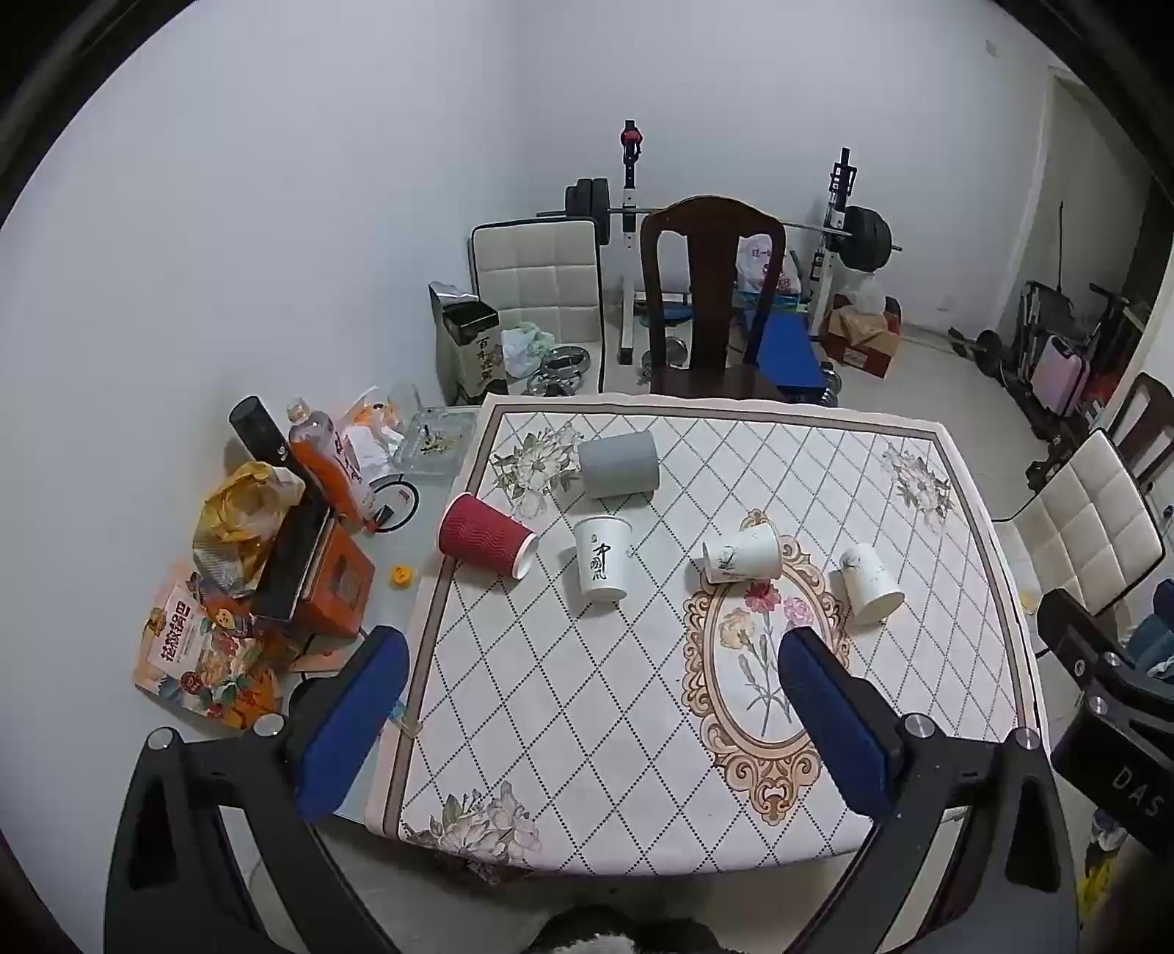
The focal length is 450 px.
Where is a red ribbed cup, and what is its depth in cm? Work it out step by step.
Position in the image: (486, 536)
Endpoints: (474, 566), (501, 512)
Apparent size = sqrt((501 - 474)**2 + (566 - 512)**2) = 60 px
True size ~ 7.6 cm
Depth = focal length * true size / apparent size = 450 * 7.6 / 60 = 57.0 cm
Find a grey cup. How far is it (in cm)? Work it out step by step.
Position in the image: (618, 464)
Endpoints: (581, 469), (658, 462)
Apparent size = sqrt((658 - 581)**2 + (469 - 462)**2) = 77 px
True size ~ 10.2 cm
Depth = focal length * true size / apparent size = 450 * 10.2 / 77 = 59.6 cm
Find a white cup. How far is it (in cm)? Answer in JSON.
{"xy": [742, 552], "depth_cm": 51.0}
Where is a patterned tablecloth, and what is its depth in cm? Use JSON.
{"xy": [588, 734], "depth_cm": 44.6}
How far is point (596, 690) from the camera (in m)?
0.477
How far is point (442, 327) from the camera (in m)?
1.116
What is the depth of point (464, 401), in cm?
127.0
